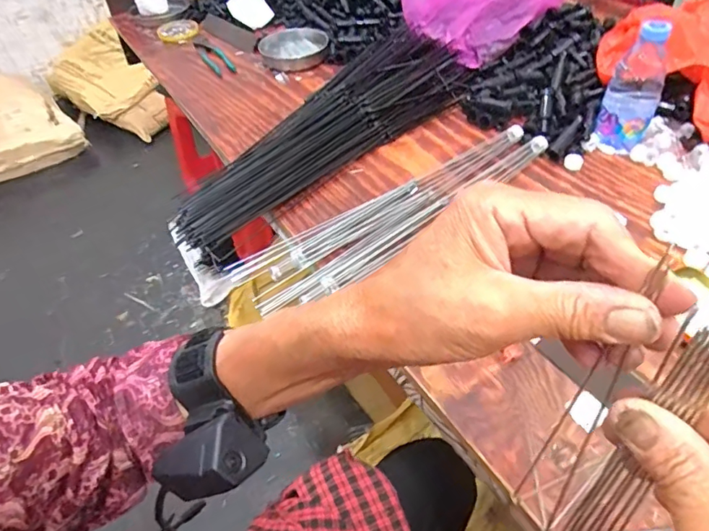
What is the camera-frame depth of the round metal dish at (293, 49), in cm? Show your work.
Edges: (258, 51), (330, 42)
Real size across the view ≈ 14.1 cm
Size in the image = √((330 − 258)² + (51 − 42)²) = 73 px
Focal length ≈ 500 px
Depth = focal length × real size ÷ size in the image = 500 × 14.1 ÷ 73 = 96.6 cm
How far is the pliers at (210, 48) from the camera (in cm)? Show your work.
Edges: (199, 37), (233, 73)
Real size across the view ≈ 9.9 cm
Size in the image = √((233 − 199)² + (73 − 37)²) = 50 px
Depth = focal length × real size ÷ size in the image = 500 × 9.9 ÷ 50 = 99.0 cm
